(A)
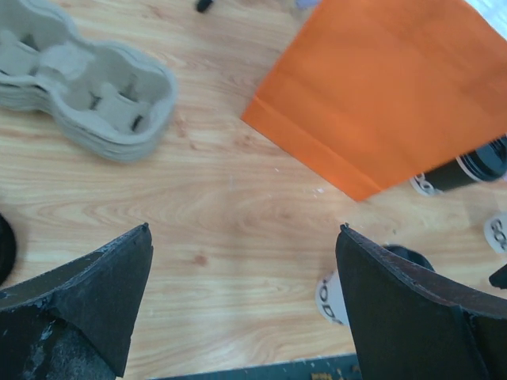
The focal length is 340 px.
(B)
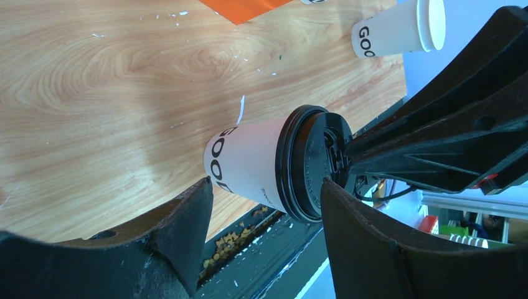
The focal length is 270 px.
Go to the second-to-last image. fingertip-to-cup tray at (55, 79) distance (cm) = 27.0
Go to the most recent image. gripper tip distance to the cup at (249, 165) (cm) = 5.6
